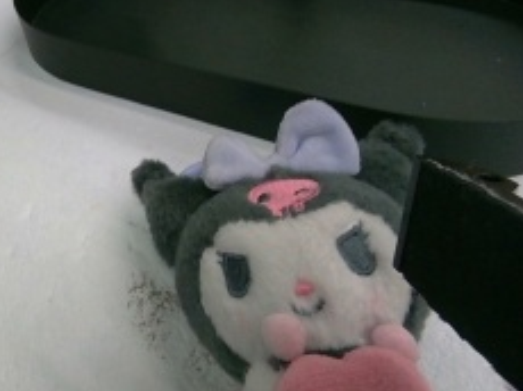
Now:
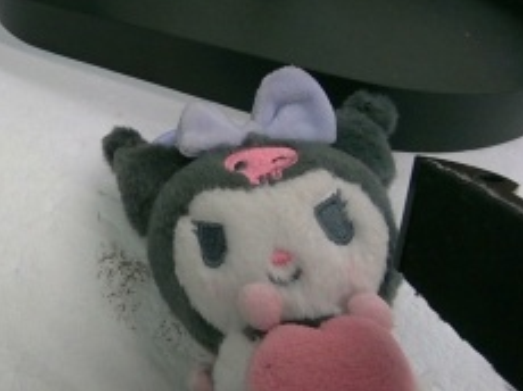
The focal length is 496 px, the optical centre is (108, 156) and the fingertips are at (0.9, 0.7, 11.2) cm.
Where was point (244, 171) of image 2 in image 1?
[267, 203]
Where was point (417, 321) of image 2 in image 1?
[451, 353]
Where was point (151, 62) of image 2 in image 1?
[179, 95]
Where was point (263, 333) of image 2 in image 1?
[286, 362]
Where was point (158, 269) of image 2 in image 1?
[185, 299]
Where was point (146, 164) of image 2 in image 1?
[173, 196]
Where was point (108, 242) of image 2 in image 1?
[138, 271]
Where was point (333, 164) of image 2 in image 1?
[354, 196]
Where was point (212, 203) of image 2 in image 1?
[236, 235]
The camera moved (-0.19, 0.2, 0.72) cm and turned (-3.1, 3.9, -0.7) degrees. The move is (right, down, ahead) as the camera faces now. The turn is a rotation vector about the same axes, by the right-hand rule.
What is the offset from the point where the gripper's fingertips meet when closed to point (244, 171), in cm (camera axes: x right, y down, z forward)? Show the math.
Same point in image 1: (267, 203)
Lens distortion: small
Corrected for the turn = (267, 203) rotated by (3.1, -3.9, 0.7) degrees = (230, 177)
Disparity in x = 230 − 244 = -14 px
Pixels from centre = 230 − 108 = 122 px
Depth = (focal length × move right − pixels from centre × move ahead) ÷ disparity = (496 × (-0.19) − 122 × 0.72) ÷ (-14) = (-94.24 − 87.84) ÷ (-14) = -182.08 ÷ (-14) = 13.0 cm
Right of the camera = (x − centre x) × depth ÷ focal length = (244 − 108) × 13.0 ÷ 496 = 3.6 cm
Down from the camera = (y − centre y) × depth ÷ focal length = (171 − 156) × 13.0 ÷ 496 = 0.4 cm
Offset = (right, down, depth) − fingertips = (3.6, 0.4, 13.0) − (0.9, 0.7, 11.2) = (2.7, -0.3, 1.8) cm
Between the fingers? no
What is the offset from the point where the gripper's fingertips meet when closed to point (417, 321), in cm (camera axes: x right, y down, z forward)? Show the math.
Same point in image 1: (451, 353)
Lens distortion: small
Corrected for the turn = (451, 353) rotated by (3.1, -3.9, 0.7) degrees = (395, 319)
Disparity in x = 395 − 417 = -22 px
Pixels from centre = 395 − 108 = 287 px
Depth = (focal length × move right − pixels from centre × move ahead) ÷ disparity = (496 × (-0.19) − 287 × 0.72) ÷ (-22) = (-94.24 − 206.64) ÷ (-22) = -300.88 ÷ (-22) = 13.7 cm
Right of the camera = (x − centre x) × depth ÷ focal length = (417 − 108) × 13.7 ÷ 496 = 8.5 cm
Down from the camera = (y − centre y) × depth ÷ focal length = (321 − 156) × 13.7 ÷ 496 = 4.6 cm
Offset = (right, down, depth) − fingertips = (8.5, 4.6, 13.7) − (0.9, 0.7, 11.2) = (7.6, 3.9, 2.5) cm
Between the fingers? no
